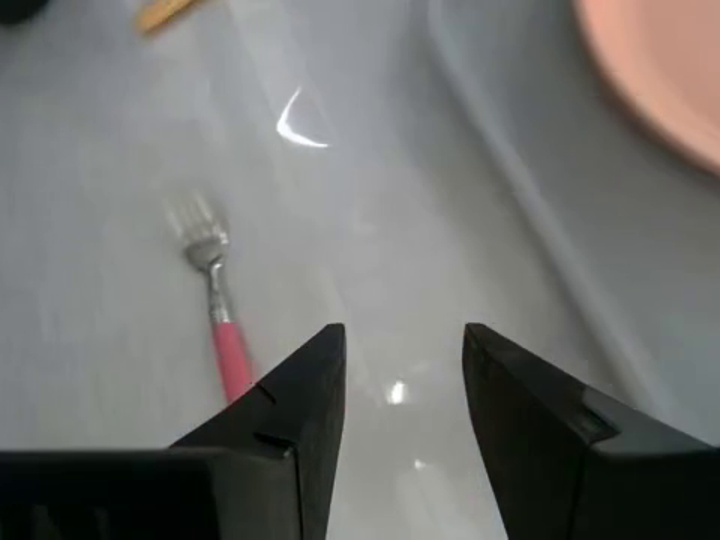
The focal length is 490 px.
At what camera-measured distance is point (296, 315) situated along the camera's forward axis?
0.261m

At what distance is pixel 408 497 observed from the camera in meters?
0.225

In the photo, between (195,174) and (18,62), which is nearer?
(195,174)

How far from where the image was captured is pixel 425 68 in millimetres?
281

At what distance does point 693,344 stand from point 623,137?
4.16 inches

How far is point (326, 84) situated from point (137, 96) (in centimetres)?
13.3

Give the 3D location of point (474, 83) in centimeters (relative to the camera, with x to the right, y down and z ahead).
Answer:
(6.4, -10.4, 26.8)

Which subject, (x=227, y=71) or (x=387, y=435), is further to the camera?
(x=227, y=71)

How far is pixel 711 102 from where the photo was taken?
230mm

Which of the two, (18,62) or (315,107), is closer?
(315,107)

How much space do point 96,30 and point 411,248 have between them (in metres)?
0.288

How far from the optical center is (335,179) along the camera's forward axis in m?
0.276

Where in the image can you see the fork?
(216, 293)

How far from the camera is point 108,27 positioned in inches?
13.79

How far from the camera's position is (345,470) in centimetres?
23.5

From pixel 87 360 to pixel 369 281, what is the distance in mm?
173

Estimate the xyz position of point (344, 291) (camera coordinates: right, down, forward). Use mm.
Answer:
(-8, 11, 258)

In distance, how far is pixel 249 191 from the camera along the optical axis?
0.944 ft
